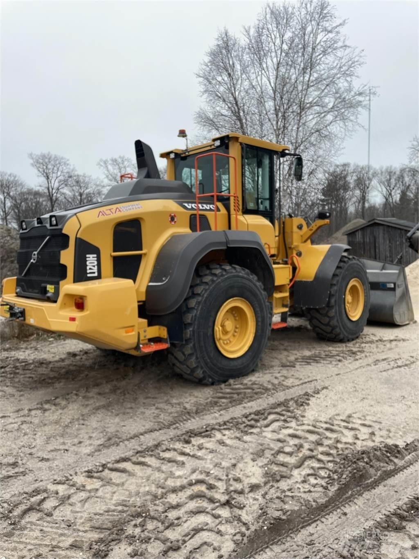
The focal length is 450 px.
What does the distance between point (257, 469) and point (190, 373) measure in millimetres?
1620

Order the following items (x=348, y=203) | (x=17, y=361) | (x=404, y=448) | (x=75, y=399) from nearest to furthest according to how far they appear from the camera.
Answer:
(x=404, y=448) → (x=75, y=399) → (x=17, y=361) → (x=348, y=203)

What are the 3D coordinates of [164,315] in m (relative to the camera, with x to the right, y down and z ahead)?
(-0.45, 0.36, 4.46)

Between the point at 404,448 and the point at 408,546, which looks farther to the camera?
the point at 404,448

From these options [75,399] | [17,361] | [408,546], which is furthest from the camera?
[17,361]

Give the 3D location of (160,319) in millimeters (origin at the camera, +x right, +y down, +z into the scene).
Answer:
(-485, 398, 4477)

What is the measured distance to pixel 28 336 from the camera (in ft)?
23.2

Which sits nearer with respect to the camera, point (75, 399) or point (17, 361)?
point (75, 399)

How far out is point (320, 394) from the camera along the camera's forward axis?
4.39 meters

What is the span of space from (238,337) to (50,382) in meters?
2.13

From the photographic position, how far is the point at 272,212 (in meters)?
6.21

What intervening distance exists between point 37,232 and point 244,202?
2.48 metres

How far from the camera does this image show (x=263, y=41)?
59.4 ft

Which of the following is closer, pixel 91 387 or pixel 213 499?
pixel 213 499

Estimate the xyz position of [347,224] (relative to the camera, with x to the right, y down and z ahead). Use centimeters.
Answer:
(1142, -457, 3734)

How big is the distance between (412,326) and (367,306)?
1428 millimetres

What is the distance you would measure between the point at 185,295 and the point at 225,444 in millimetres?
1490

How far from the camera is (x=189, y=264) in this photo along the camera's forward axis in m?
4.38

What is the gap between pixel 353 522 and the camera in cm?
256

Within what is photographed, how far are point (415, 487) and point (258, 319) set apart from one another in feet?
8.11

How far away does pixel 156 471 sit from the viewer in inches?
120

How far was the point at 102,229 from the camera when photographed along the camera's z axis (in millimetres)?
4273

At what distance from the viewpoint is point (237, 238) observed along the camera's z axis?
4918 millimetres
